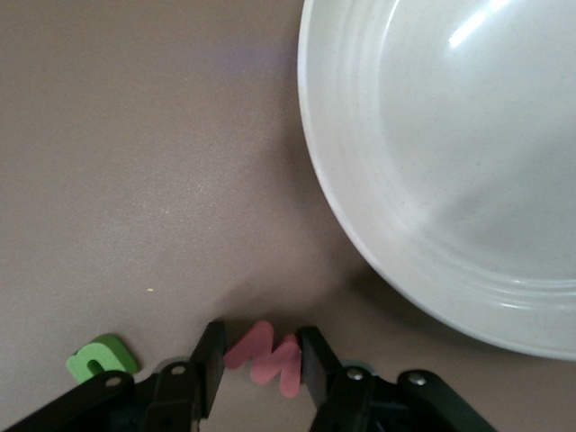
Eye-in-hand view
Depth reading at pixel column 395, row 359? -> 15.1 cm
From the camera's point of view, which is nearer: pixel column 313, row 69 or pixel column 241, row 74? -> pixel column 313, row 69
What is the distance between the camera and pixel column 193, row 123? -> 14.7 cm
